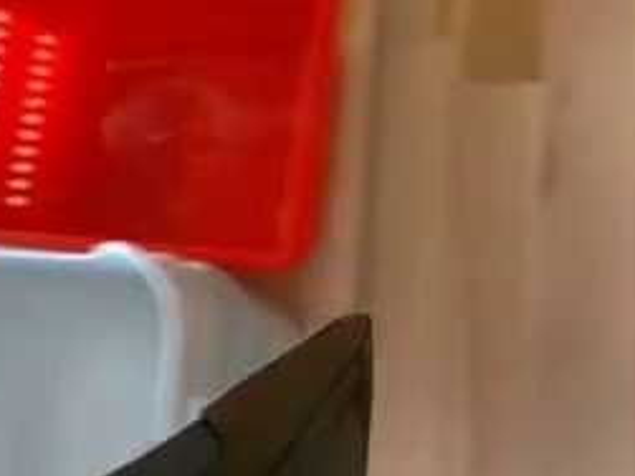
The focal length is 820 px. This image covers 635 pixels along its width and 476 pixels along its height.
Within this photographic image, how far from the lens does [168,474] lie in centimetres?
6.8

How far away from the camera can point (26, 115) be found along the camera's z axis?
1.259 ft

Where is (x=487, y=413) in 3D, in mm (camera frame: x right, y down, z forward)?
(74, 77, 353)

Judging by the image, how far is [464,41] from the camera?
381 mm

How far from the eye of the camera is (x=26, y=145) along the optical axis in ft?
1.261

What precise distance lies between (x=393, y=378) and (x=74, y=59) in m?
0.209

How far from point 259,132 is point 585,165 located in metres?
0.148

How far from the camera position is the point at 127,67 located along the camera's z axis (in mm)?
402

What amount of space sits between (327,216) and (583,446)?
15.4cm

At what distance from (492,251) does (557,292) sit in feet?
0.113

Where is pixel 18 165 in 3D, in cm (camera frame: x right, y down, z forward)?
(-12.8, -3.2, 38.2)

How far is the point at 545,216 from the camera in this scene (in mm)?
357

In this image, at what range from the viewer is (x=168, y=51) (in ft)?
1.299

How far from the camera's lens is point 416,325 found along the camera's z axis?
1.209ft

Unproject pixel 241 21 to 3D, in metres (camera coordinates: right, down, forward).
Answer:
(-0.033, -0.099, 0.382)

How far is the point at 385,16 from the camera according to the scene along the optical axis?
1.300ft

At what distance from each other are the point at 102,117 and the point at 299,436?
1.149 feet
